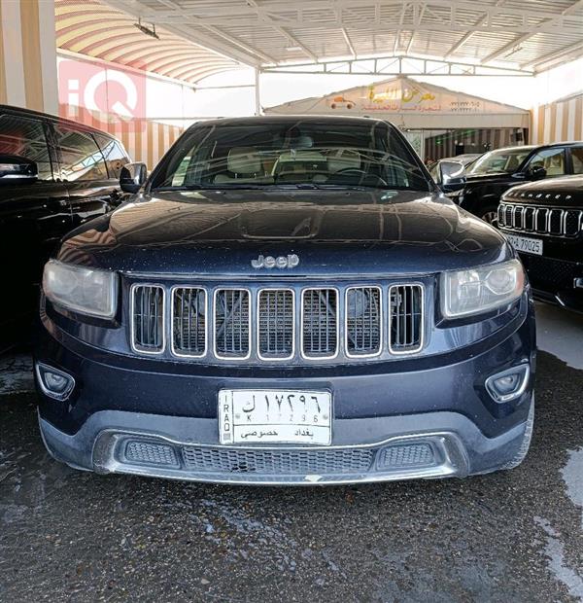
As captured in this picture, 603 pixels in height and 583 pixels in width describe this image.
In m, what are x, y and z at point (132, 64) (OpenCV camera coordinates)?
(-5.18, -7.72, 21.39)

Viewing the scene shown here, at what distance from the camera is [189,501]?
2424 millimetres

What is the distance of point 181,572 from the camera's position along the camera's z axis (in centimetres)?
201

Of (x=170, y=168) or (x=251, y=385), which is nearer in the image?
(x=251, y=385)

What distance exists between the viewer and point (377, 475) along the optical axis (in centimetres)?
204

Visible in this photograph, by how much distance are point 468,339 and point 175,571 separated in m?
1.15

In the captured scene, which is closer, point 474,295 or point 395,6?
point 474,295

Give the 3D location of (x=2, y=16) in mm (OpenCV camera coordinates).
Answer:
(-3299, -3255, 7480)

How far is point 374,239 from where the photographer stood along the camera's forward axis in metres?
2.13

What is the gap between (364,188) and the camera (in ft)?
10.3

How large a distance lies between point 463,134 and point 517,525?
21.8m

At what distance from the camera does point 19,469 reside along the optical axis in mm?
2697

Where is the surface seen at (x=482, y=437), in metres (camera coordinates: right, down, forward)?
(0.60, 0.43, 2.06)

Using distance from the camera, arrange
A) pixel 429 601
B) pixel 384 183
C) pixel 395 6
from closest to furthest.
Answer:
1. pixel 429 601
2. pixel 384 183
3. pixel 395 6

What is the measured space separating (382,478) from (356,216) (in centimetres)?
95

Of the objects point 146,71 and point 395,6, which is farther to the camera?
point 146,71

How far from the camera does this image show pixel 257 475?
2.05 metres

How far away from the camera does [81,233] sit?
243cm

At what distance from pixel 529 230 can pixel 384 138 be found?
182cm

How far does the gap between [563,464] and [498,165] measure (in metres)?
7.70

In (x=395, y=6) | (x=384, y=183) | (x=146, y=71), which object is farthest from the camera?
(x=146, y=71)

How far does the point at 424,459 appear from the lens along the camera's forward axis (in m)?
2.07

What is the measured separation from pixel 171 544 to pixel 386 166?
6.97 ft
